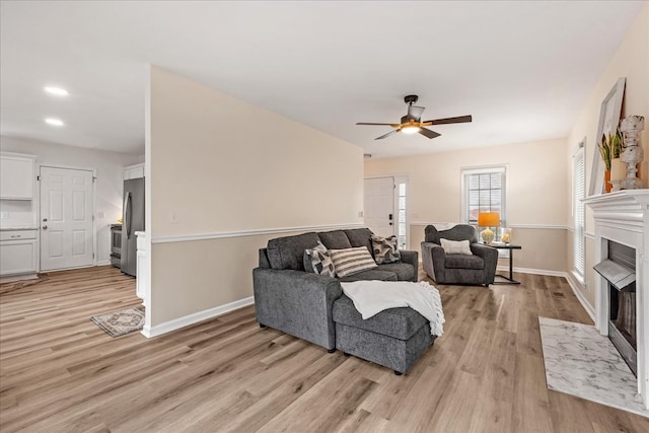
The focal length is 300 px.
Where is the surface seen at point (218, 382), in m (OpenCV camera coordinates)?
(-0.75, 1.18, 2.16)

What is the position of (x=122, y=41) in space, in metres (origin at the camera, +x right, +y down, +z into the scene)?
(-1.65, -1.43, 2.49)

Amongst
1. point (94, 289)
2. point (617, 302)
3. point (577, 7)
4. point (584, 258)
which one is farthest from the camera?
point (94, 289)

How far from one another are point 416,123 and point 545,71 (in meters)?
1.26

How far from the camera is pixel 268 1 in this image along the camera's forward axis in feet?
6.58

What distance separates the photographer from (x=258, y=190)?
13.4ft

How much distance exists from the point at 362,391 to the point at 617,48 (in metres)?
3.43

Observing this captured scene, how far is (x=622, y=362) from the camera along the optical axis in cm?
243

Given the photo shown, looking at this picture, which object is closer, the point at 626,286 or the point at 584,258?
the point at 626,286

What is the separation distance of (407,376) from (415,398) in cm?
24

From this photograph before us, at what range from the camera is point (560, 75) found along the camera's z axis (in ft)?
10.1

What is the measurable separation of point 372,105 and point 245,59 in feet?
5.80

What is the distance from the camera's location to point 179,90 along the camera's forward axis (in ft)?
10.3

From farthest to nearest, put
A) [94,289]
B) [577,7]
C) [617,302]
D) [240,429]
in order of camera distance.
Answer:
[94,289] > [617,302] > [577,7] > [240,429]

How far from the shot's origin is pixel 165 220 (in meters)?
3.05

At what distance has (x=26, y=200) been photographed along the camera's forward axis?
5.70m

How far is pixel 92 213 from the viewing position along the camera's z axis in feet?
21.6

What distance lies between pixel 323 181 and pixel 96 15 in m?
3.64

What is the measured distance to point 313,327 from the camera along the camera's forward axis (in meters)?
2.67

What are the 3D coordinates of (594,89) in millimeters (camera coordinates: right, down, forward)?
(2998, -1406, 3381)

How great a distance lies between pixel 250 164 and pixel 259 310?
6.11ft

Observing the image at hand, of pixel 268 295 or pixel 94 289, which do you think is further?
pixel 94 289

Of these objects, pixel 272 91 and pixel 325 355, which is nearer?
pixel 325 355
